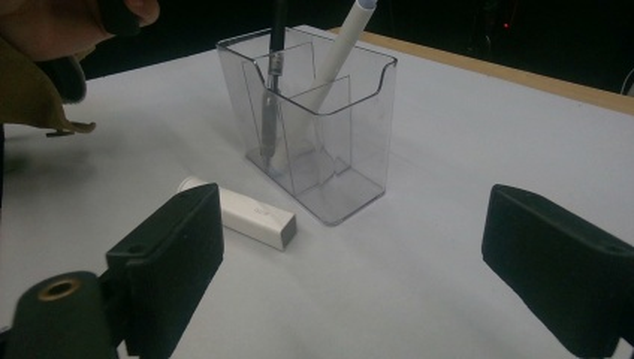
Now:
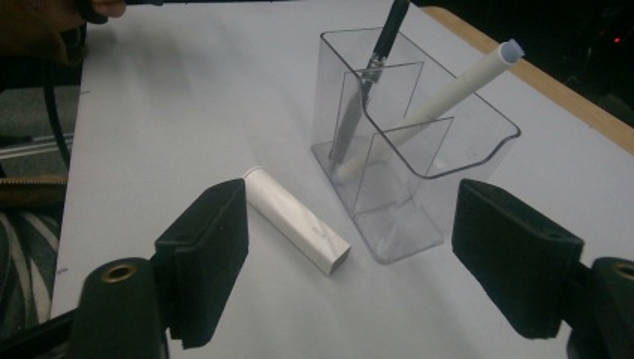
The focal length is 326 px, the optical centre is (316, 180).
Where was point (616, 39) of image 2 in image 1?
[505, 25]
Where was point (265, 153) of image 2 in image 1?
[203, 170]
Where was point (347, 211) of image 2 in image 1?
[290, 194]
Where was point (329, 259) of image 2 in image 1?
[275, 230]
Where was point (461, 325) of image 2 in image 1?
[417, 253]
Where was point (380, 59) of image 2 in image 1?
[278, 53]
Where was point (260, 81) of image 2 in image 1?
[188, 117]
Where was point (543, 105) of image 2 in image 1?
[446, 70]
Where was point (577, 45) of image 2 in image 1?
[477, 36]
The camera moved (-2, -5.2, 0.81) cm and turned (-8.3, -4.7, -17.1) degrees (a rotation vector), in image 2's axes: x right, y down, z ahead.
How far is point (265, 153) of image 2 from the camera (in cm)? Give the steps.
Same point in image 1: (203, 170)
Lens distortion: small
With the camera's turn undone = (203, 170) rotated by (8.3, 4.7, 17.1) degrees = (245, 95)
Disparity in y = 95 − 153 = -58 px
Pixels from centre = 95 − 180 = -85 px
Depth = (focal length × move down − pixels from centre × move ahead) / disparity = (326 × (-5.2) − (-85) × 0.81) / (-58) = (-1695.2 − (-68.85)) / (-58) = -1626.35 / (-58) = 28.0 cm
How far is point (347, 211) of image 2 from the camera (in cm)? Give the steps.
Same point in image 1: (290, 194)
Lens distortion: small
With the camera's turn undone = (290, 194) rotated by (8.3, 4.7, 17.1) degrees = (320, 143)
Disparity in y = 143 − 211 = -68 px
Pixels from centre = 143 − 180 = -37 px
Depth = (focal length × move down − pixels from centre × move ahead) / disparity = (326 × (-5.2) − (-37) × 0.81) / (-68) = (-1695.2 − (-29.97)) / (-68) = -1665.23 / (-68) = 24.5 cm
